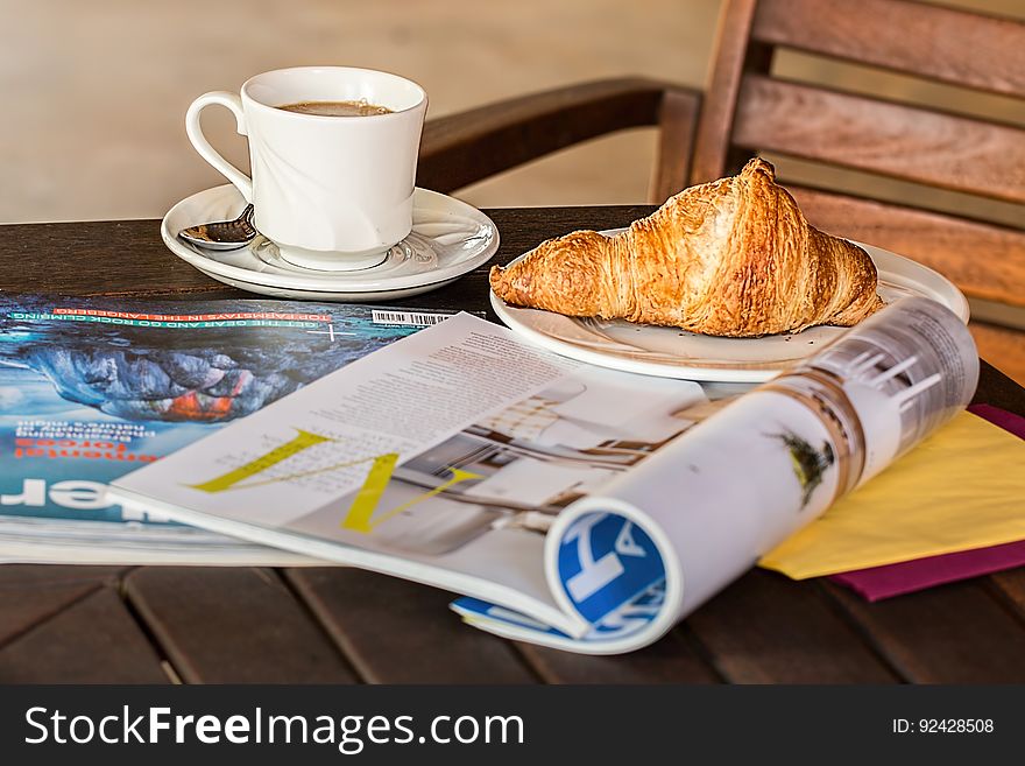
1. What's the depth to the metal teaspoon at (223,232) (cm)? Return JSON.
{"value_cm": 89.1}
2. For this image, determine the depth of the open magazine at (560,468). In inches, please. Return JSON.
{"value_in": 27.7}
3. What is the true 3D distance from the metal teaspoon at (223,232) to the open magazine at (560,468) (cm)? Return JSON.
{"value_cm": 25.9}
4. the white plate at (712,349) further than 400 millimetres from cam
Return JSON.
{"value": true}
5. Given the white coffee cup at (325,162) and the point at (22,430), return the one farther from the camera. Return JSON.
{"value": "white coffee cup at (325,162)"}
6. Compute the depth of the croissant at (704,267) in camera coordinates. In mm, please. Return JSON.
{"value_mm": 803}
